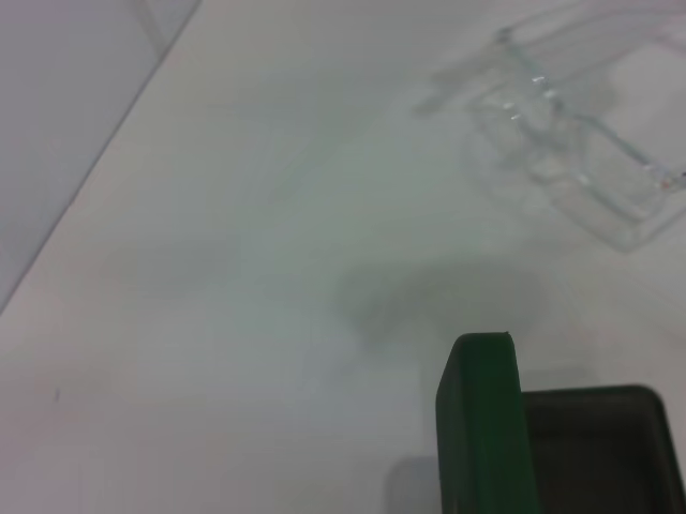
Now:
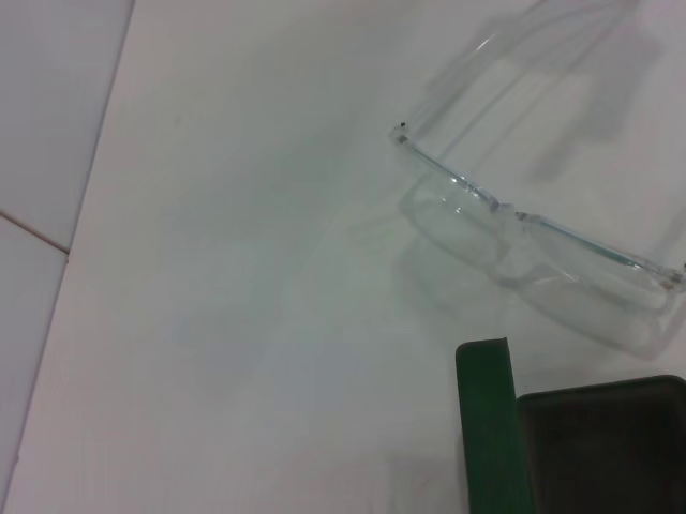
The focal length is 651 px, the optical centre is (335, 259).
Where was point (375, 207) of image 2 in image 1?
[447, 99]
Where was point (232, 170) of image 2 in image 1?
[329, 39]
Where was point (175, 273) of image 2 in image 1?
[257, 103]
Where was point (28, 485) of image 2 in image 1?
[84, 225]
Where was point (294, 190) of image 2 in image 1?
[381, 68]
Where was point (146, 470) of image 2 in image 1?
[197, 237]
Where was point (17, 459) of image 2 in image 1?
[77, 204]
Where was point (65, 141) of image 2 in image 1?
out of view
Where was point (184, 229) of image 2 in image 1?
[275, 72]
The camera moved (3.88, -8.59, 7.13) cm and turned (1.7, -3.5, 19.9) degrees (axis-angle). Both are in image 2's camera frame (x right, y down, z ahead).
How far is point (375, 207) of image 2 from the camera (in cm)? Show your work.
Match in image 1: (447, 99)
Lens distortion: small
Corrected for the turn = (447, 99) rotated by (-1.7, 3.5, -19.9) degrees = (428, 82)
Shift in y = 82 − 207 = -125 px
Pixels from centre = 82 − 259 = -177 px
Depth = (focal length × move down − pixels from centre × move ahead) / shift = (651 × (-8.59) − (-177) × 7.13) / (-125) = (-5592.09 − (-1262.01)) / (-125) = -4330.08 / (-125) = 34.6 cm
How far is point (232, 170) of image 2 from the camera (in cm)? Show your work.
Match in image 1: (329, 39)
Lens distortion: small
Corrected for the turn = (329, 39) rotated by (-1.7, 3.5, -19.9) degrees = (297, 69)
Shift in y = 69 − 170 = -101 px
Pixels from centre = 69 − 259 = -190 px
Depth = (focal length × move down − pixels from centre × move ahead) / shift = (651 × (-8.59) − (-190) × 7.13) / (-101) = (-5592.09 − (-1354.7)) / (-101) = -4237.39 / (-101) = 42.0 cm
